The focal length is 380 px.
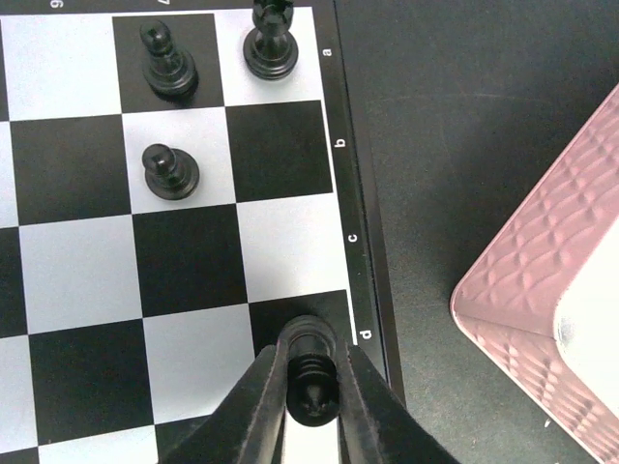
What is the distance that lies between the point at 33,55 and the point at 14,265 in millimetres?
63

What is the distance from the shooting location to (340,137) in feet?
0.413

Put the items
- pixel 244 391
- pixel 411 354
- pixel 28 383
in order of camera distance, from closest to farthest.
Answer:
pixel 244 391, pixel 28 383, pixel 411 354

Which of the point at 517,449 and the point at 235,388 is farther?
the point at 517,449

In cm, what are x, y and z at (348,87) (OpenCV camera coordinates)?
(1.3, -4.9, 12.7)

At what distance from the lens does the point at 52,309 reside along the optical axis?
10.9 cm

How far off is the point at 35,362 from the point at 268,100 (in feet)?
0.343

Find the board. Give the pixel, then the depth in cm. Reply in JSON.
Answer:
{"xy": [184, 262], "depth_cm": 11.6}

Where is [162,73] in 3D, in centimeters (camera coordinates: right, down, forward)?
(-4.4, -4.7, 11.1)

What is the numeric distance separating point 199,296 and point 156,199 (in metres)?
0.032

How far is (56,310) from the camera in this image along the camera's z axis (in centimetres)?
10.9

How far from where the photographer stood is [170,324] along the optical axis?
11.4 centimetres

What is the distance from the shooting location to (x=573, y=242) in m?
0.108

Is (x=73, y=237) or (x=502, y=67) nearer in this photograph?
(x=73, y=237)

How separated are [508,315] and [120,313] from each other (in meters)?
0.116

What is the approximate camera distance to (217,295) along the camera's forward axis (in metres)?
0.116

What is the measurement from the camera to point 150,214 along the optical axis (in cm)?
11.5

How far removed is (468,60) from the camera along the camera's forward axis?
15.3 centimetres
